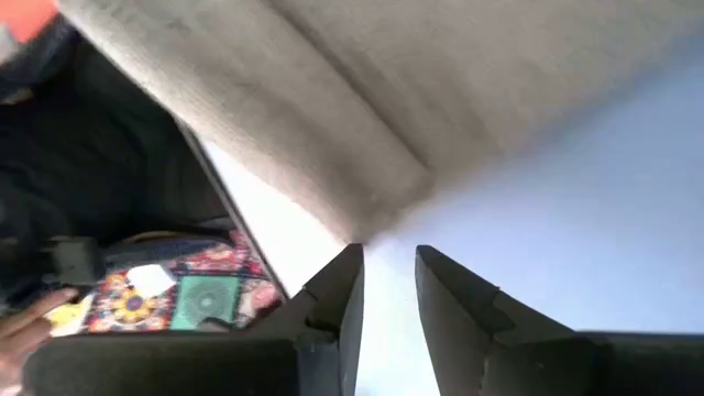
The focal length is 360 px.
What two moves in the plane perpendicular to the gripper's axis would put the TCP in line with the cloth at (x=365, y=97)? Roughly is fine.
To line the gripper up with the cloth at (x=365, y=97) in its own frame, it should move 1 cm to the left and 4 cm up.

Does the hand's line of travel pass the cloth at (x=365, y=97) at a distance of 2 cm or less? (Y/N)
N

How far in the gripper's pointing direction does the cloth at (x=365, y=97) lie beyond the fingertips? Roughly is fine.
For the fingertips to be even with the cloth at (x=365, y=97), the arm must advance 4 cm.

